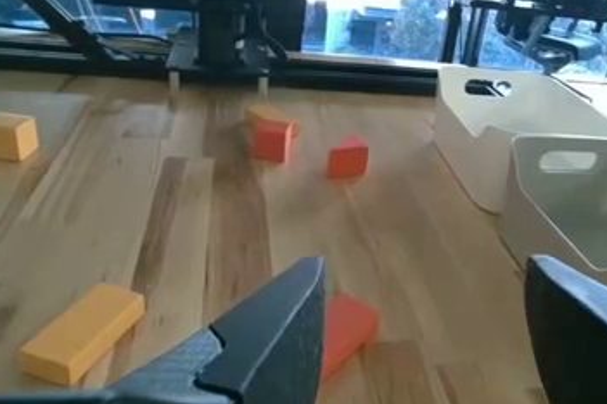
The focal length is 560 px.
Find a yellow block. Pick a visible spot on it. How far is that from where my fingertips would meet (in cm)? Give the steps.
Where the fingertips would meet: pixel (432, 279), depth ≈ 10.9 cm
Yellow block: pixel (59, 354), depth ≈ 27.5 cm
Ahead = object depth - fingertip depth = 27.5 - 10.9 = 16.6 cm
Right of the fingertips ≈ -16.8 cm
Down from the fingertips ≈ 6.6 cm
Total distance = sqrt(ahead^2 + right^2 + down^2) = sqrt(16.6^2 + (-16.8)^2 + 6.6^2) = 24.5 cm
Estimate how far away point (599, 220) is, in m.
0.497
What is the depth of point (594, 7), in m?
2.550
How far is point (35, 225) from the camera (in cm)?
39.0
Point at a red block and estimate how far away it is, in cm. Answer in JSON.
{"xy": [351, 316], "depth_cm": 33.3}
